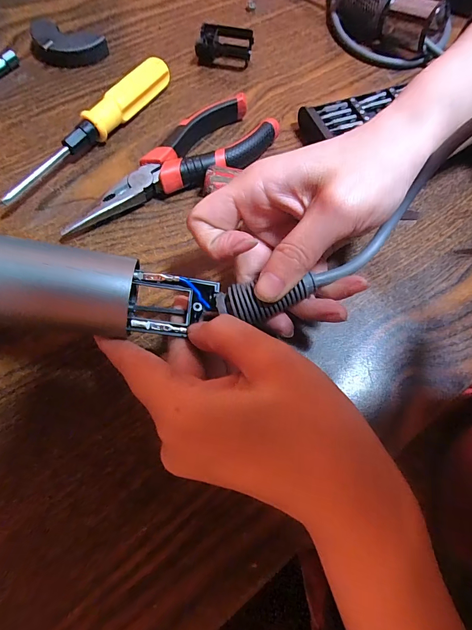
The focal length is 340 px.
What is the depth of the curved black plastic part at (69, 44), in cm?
27.0
